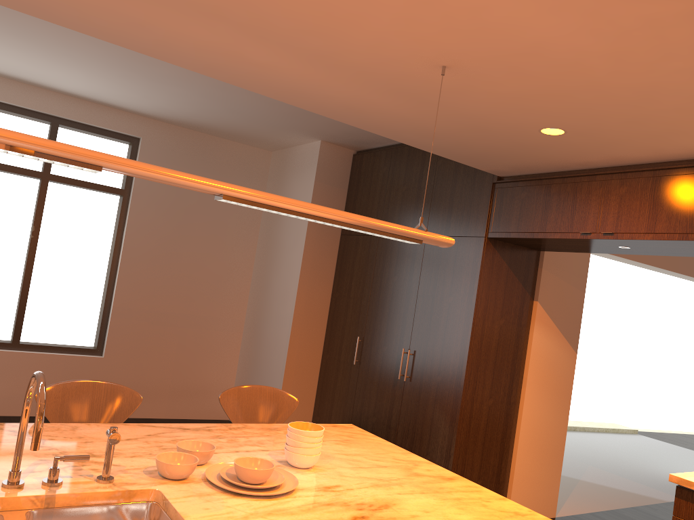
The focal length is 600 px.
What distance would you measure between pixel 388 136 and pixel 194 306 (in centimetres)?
339

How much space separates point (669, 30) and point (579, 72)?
45 centimetres

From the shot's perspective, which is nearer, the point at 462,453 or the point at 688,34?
the point at 688,34

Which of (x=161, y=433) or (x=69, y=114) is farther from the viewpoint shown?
(x=69, y=114)

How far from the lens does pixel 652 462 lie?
777 centimetres

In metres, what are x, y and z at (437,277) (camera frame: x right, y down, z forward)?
(0.72, 0.14, 4.76)

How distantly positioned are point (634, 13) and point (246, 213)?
5.11 meters

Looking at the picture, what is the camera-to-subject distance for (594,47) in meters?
2.17

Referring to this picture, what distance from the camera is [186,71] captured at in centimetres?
440

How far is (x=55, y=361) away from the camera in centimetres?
565

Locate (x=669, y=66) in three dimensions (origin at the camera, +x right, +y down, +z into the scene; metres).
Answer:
(1.19, -0.72, 2.22)

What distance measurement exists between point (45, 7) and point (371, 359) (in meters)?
3.67

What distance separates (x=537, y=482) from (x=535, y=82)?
11.4 feet

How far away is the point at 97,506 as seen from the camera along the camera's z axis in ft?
5.63

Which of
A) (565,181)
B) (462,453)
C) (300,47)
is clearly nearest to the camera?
(300,47)

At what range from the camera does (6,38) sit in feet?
14.1

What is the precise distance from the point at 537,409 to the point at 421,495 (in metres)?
2.96

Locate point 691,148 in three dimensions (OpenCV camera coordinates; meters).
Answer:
(1.79, -0.58, 3.12)

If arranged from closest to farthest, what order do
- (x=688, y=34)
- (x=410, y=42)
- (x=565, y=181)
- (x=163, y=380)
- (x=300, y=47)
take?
(x=688, y=34)
(x=410, y=42)
(x=300, y=47)
(x=565, y=181)
(x=163, y=380)

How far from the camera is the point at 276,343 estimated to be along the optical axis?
19.5 feet

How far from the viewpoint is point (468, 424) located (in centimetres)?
441

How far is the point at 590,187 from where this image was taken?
377 centimetres

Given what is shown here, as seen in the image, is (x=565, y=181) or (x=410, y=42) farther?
(x=565, y=181)
